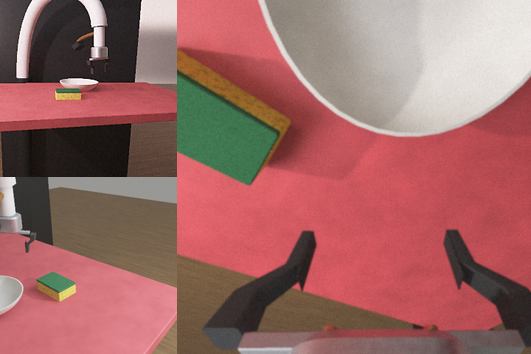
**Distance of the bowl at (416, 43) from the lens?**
approximately 150mm

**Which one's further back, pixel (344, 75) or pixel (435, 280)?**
pixel (435, 280)

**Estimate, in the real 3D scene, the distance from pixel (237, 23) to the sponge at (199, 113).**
approximately 68mm

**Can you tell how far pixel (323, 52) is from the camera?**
approximately 146mm

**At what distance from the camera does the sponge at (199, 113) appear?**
approximately 162mm

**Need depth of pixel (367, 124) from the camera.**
approximately 149mm

